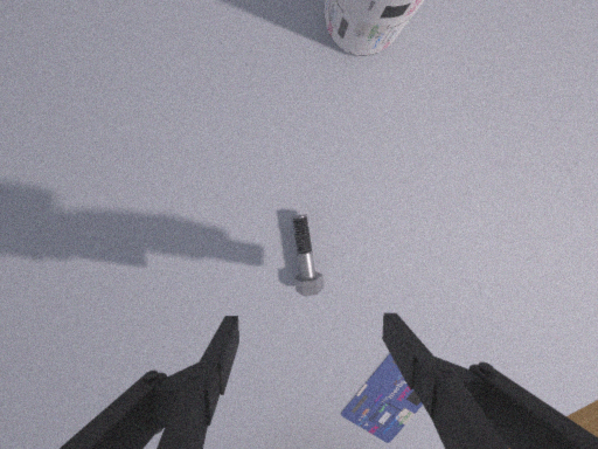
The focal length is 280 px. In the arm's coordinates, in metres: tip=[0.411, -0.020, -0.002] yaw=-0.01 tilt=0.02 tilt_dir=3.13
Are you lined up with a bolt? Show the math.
Bolt: pixel (307, 276)
Where the gripper would land: (306, 283)
Gap right in the image ≈ 0.001 m
Gap up in the image ≈ 0.004 m
Image right, in the arm's axes = (cos(yaw), sin(yaw)) = (cos(-0.01), sin(-0.01)) = (1.000, -0.010)
Image up, in the arm's axes = (-sin(yaw), cos(yaw)) = (0.010, 1.000)
Move = gap right × image right + gap up × image up = 0.001 × (1.000, -0.010) + 0.004 × (0.010, 1.000) = (0.001, 0.004) m
Target = tip + move = (0.411, -0.020) + (0.001, 0.004) = (0.412, -0.016) m
Length of the move = √(0.001² + 0.004²) = 0.004 m
Lined up (within 0.02 m)? 0.004 < 0.02, so yes
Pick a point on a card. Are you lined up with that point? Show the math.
Card: pixel (383, 402)
Where the gripper would land: (306, 283)
Gap right in the image ≈ 0.067 m
Gap up in the image ≈ -0.116 m
Image right, in the arm's axes = (cos(yaw), sin(yaw)) = (cos(-0.01), sin(-0.01)) = (1.000, -0.010)
Image up, in the arm's axes = (-sin(yaw), cos(yaw)) = (0.010, 1.000)
Move = gap right × image right + gap up × image up = 0.067 × (1.000, -0.010) + (-0.116) × (0.010, 1.000) = (0.066, -0.117) m
Target = tip + move = (0.411, -0.020) + (0.066, -0.117) = (0.477, -0.137) m
Length of the move = √(0.066² + (-0.117)²) = 0.134 m
Lined up (within 0.02 m)? 0.134 ≥ 0.02, so no
